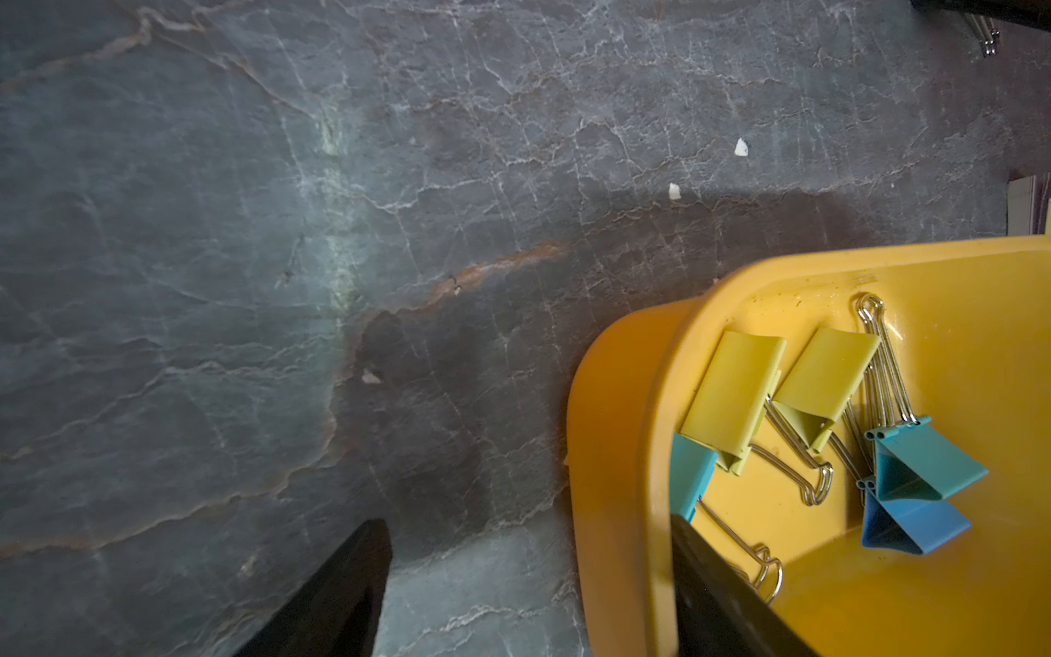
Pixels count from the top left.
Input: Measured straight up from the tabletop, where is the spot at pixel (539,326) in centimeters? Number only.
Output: 0.0
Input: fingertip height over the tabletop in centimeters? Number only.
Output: 3.9
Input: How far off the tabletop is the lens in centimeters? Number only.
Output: 13.0
